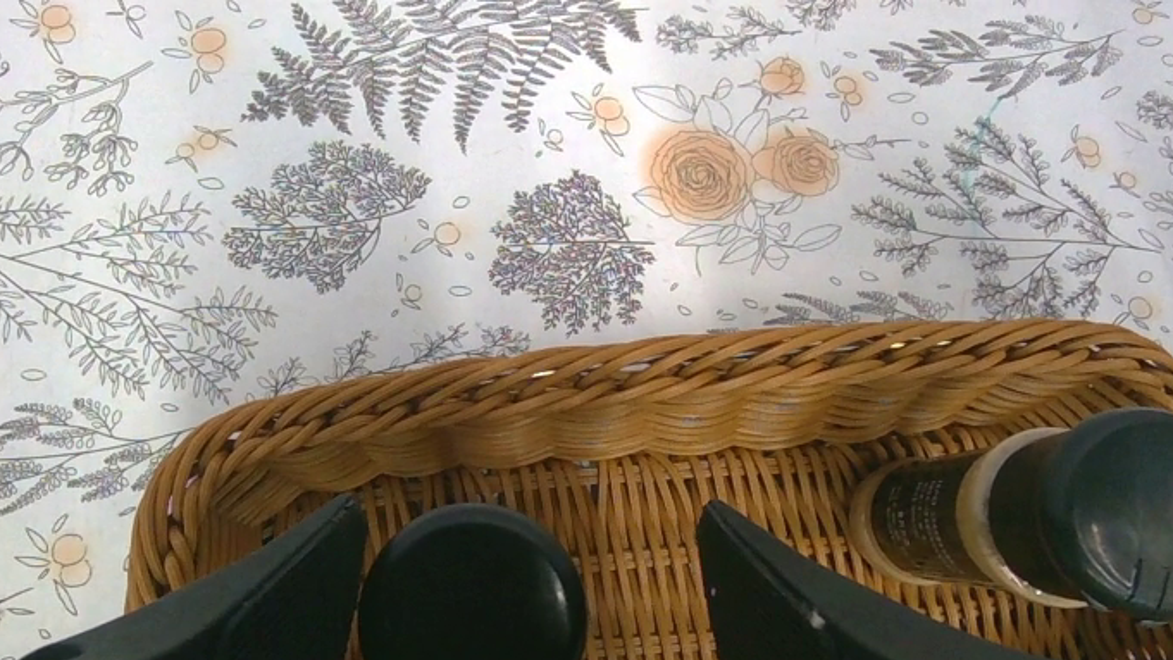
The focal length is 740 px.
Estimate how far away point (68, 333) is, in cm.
25.2
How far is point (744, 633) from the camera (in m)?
0.12
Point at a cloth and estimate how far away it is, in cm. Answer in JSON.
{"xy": [198, 205], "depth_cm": 26.5}
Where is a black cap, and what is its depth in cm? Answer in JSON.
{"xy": [1146, 498], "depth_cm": 13.9}
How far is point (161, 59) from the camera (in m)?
0.28
